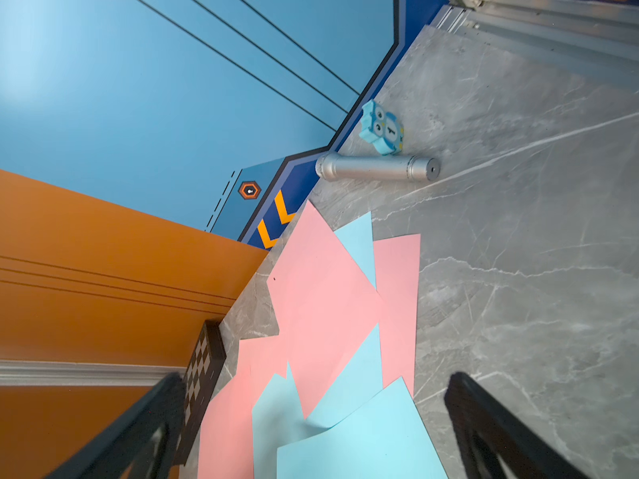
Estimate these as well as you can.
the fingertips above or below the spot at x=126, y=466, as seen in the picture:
Above
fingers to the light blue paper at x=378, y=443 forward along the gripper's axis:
10.6 cm
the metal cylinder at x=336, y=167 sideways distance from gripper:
3.0 cm right
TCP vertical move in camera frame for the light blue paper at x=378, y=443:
Down
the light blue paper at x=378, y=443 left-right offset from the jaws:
6.8 cm right
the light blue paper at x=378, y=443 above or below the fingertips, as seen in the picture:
Below
